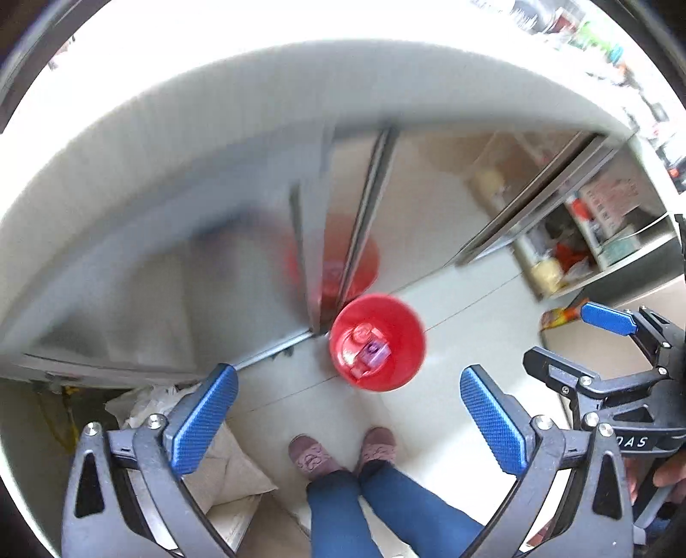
Would you say the point at x=428, y=295 is behind the red bin seen at x=377, y=342, depth-wise, from the camera's view?
[A] Yes [B] No
Answer: A
Work out which of the point at x=170, y=222 and the point at x=417, y=265 is closer to the camera.
[A] the point at x=417, y=265 [B] the point at x=170, y=222
Answer: B
Estimate depth: the point at x=383, y=465.
[A] 253 mm [B] 545 mm
Answer: B
Is the camera closer to the point at x=407, y=458 than to the point at x=323, y=131?
[A] No [B] Yes
Answer: A
Where along the depth axis is the point at x=260, y=341, counting from the camera?
[A] 502 mm [B] 245 mm
Answer: A
The point at x=407, y=458 from the point at x=417, y=265, distance?
[A] 1157 mm [B] 562 mm [C] 273 mm
Answer: B
If I drew a straight line from the red bin seen at x=377, y=342 to the point at x=428, y=295, how long would it be?
[A] 256 mm [B] 414 mm
Answer: A
In the actual world, the point at x=323, y=131 is how far from the point at x=383, y=465?
[A] 686 mm [B] 305 mm [C] 457 mm
Answer: A
